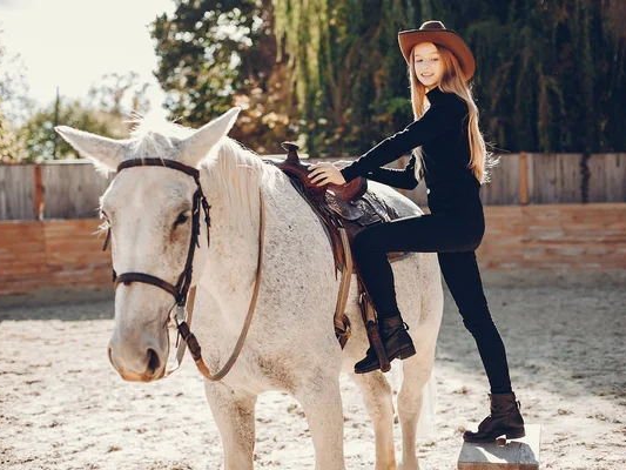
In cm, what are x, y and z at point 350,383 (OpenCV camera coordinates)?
(31, 124, 614)

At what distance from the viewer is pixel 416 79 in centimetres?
318

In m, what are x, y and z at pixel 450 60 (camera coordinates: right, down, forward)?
(0.56, -0.72, 3.01)

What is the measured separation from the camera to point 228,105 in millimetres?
19345

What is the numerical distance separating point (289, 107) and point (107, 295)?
5827 mm

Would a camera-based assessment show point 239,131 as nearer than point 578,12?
No

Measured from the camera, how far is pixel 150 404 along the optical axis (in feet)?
18.6

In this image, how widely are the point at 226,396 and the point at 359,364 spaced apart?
528mm

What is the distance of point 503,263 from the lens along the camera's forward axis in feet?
37.8

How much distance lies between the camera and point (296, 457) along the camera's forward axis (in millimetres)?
4298

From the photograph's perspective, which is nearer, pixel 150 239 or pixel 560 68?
pixel 150 239

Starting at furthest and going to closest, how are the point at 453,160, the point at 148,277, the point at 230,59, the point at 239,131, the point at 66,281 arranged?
the point at 230,59 → the point at 239,131 → the point at 66,281 → the point at 453,160 → the point at 148,277

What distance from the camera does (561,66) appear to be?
1291 centimetres

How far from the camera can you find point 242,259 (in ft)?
8.28

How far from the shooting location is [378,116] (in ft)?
44.7

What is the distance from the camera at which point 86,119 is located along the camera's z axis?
130ft

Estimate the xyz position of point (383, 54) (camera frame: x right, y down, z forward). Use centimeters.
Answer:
(129, -331, 1348)

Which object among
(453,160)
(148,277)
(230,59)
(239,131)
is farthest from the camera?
(230,59)

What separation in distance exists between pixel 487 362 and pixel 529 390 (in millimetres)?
2750

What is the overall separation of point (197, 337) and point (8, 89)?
114 ft

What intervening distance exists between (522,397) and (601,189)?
8.18m

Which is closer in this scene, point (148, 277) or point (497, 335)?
point (148, 277)

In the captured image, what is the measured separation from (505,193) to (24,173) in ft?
26.0
